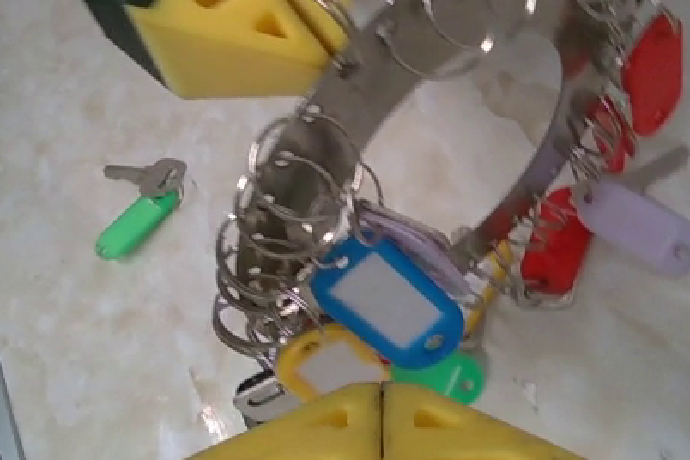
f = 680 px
If the photo were rotated 180 degrees, would the lilac tag at (623, 217) be to the right or left of the green-tagged key at (138, 222)?

left

Nudging the red-tagged key at (555, 256) so it sits further from the image's vertical centre line means moving it which way, right or left?

right

From the camera's view, which of the two is not the rightmost: the blue-tagged key at (375, 290) or the lilac tag at (623, 217)?

the blue-tagged key

To narrow the gap between the blue-tagged key at (375, 290) and the green-tagged key at (138, 222) by nudging only the green-tagged key at (138, 222), which side of the green-tagged key at (138, 222) do you touch, left or right, in the camera's view?

left

Suppose the image were accidentally flipped left-to-right. On which side of centre would the red-tagged key at (555, 256) then be, left or right?

left

